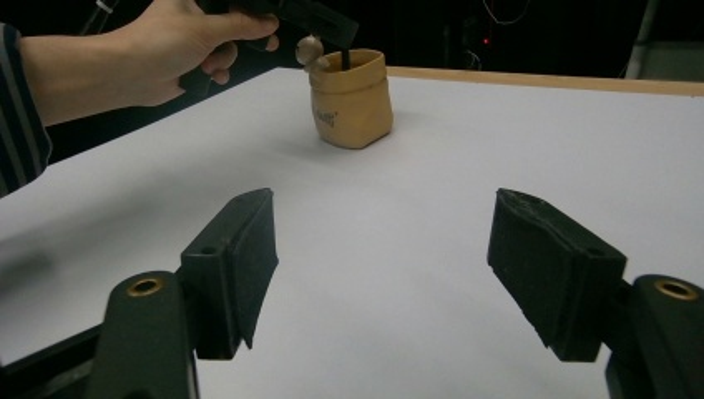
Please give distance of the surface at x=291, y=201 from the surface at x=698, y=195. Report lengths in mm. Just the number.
274
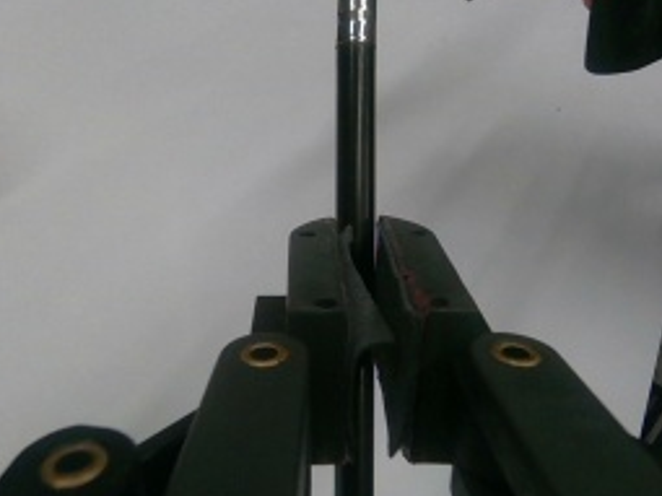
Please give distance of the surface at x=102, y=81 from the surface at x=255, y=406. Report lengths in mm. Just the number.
269
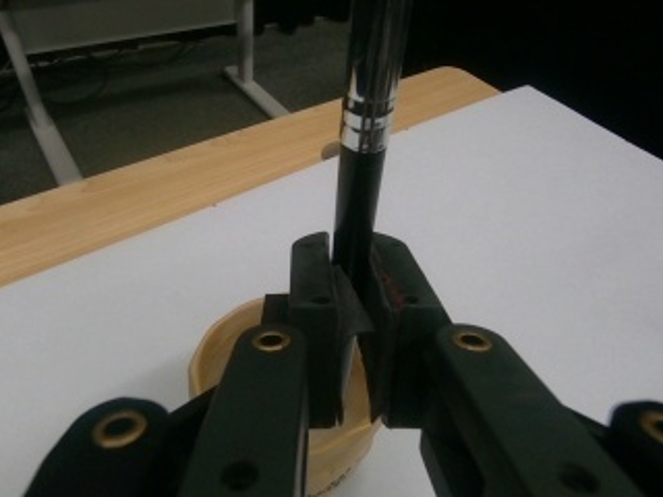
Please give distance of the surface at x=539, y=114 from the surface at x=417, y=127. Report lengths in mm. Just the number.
143
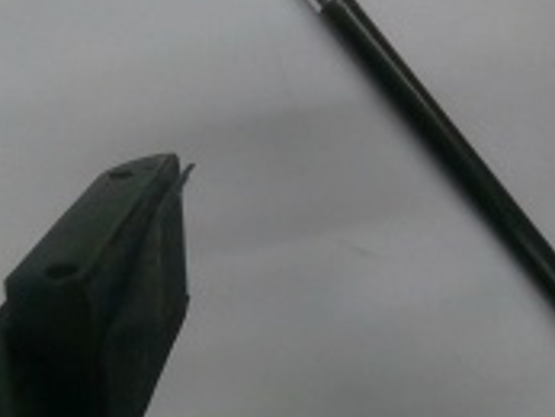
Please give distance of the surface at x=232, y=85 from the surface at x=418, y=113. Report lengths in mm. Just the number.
39
